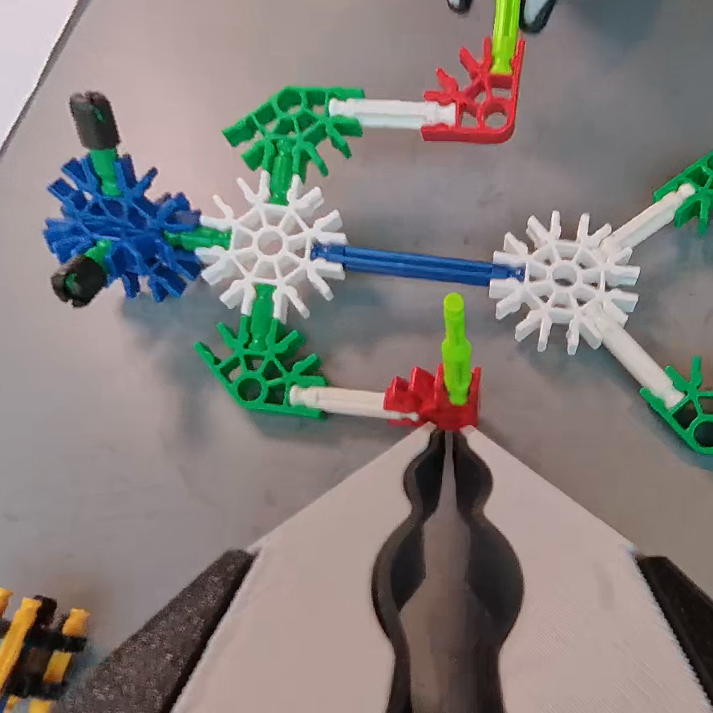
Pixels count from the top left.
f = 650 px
[INFO] lens-to-lime rod near (456, 349) distance (cm): 14.5
[INFO] the point at (694, 348) depth from viewpoint (cm): 16.3
[INFO] the point at (95, 324) depth (from camera) (cm): 20.2
[INFO] the point at (262, 117) depth value (cm): 19.4
[INFO] the blue rod near (409, 265) depth from viewpoint (cm): 17.6
[INFO] the point at (340, 62) camera range (cm): 23.9
[INFO] camera-nearest of the point at (630, 532) and the point at (262, 277): point at (630, 532)
